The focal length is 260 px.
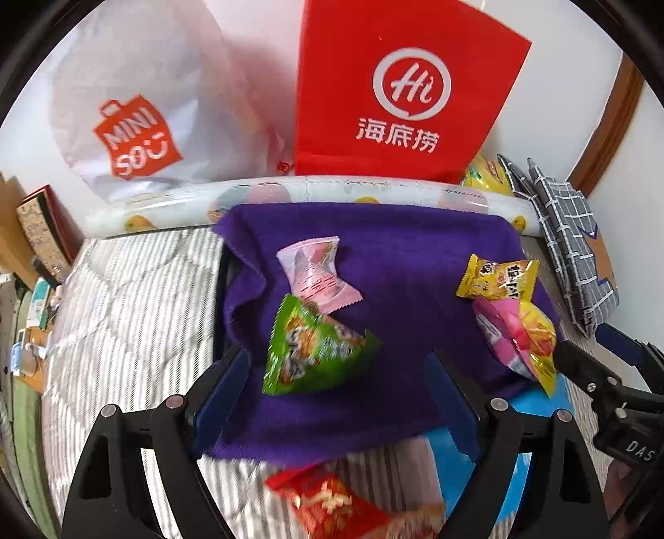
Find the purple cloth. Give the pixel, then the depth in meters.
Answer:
(415, 257), 0.258 meters

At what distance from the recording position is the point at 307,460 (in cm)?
12.3

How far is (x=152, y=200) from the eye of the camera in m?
0.204

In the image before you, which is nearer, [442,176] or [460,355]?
[460,355]

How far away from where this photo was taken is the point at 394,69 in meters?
0.178

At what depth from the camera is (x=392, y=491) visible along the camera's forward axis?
139 millimetres

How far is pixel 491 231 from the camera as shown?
0.924 feet

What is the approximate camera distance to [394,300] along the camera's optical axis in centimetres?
22.7

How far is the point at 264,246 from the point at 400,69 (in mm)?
222

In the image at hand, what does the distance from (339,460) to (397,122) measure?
12.53 inches

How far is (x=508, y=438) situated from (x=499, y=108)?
31.8cm

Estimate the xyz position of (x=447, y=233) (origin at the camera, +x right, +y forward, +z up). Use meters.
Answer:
(0.130, 0.278, 0.058)

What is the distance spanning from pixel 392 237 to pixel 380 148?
0.106 m

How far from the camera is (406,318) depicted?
219 mm

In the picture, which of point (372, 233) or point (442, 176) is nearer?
point (372, 233)

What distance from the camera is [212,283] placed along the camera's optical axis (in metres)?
0.216

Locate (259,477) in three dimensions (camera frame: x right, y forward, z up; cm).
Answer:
(-5.5, 13.5, -13.8)

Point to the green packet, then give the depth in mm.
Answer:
[316,348], 149 mm

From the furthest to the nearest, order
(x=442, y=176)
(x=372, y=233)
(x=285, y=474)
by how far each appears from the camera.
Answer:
(x=442, y=176) > (x=372, y=233) > (x=285, y=474)
